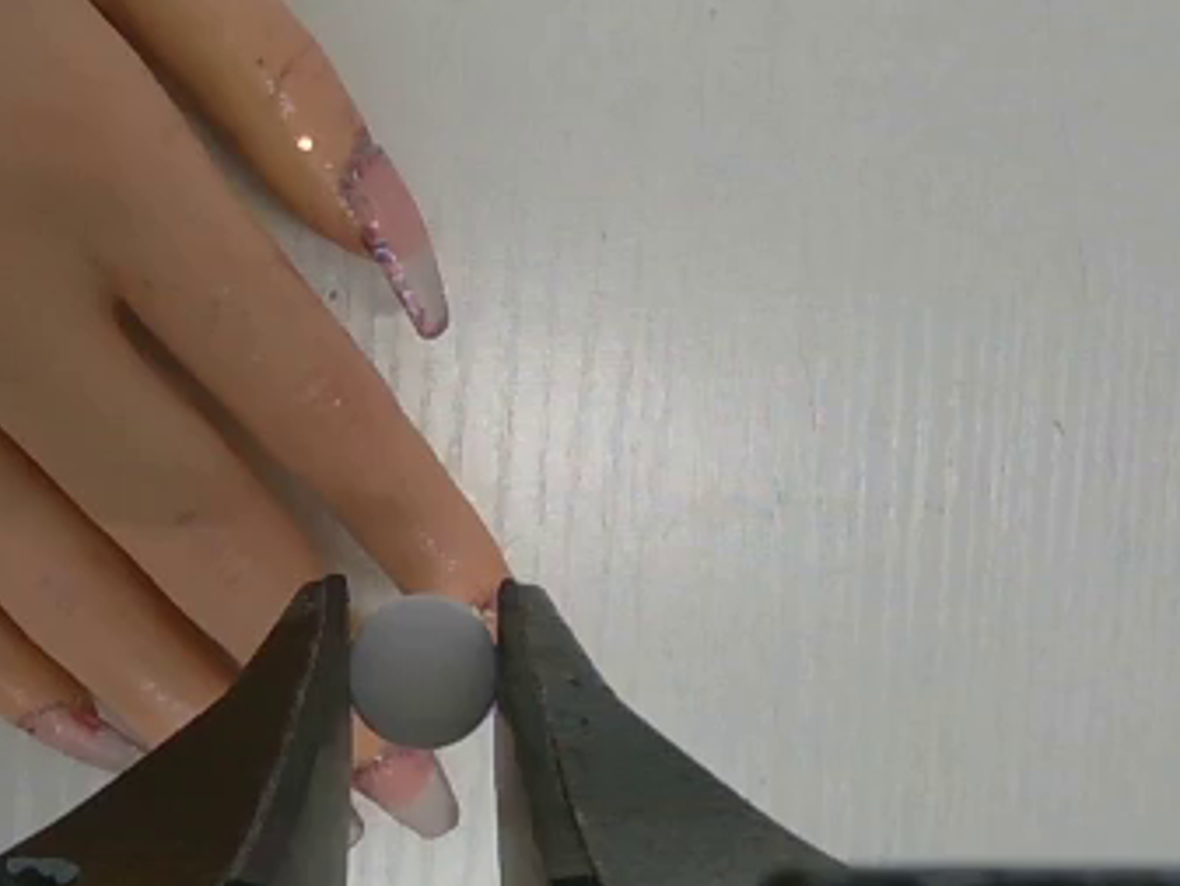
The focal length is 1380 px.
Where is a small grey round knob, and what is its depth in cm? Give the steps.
Position in the image: (421, 663)
Endpoints: (423, 597), (423, 747)
Size in the image = 747 - 597 = 150 px
Real size ≈ 1.5 cm
Distance = focal length · real size / size in the image = 1380 · 1.5 / 150 = 13.8 cm
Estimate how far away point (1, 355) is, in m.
0.152
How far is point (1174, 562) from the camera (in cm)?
22.4
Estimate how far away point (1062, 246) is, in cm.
21.1
